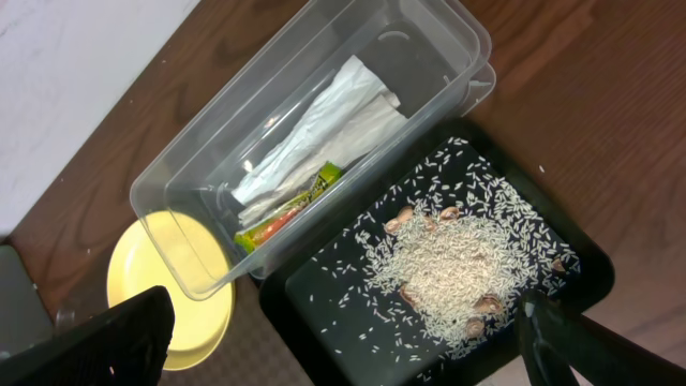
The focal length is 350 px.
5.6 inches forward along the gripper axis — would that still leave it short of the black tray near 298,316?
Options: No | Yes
Yes
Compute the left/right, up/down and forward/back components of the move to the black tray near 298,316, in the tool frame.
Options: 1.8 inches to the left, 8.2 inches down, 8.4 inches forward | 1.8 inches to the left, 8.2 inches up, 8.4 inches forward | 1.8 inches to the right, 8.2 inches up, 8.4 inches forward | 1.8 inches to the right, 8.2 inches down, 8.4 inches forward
1.8 inches to the left, 8.2 inches down, 8.4 inches forward
